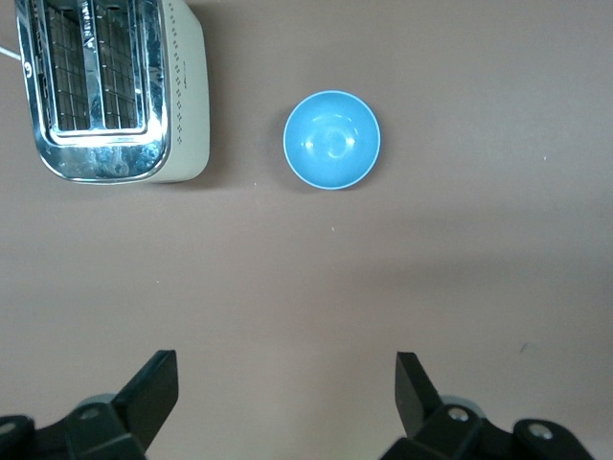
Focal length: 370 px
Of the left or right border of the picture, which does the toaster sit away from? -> right
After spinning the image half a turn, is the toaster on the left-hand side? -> no
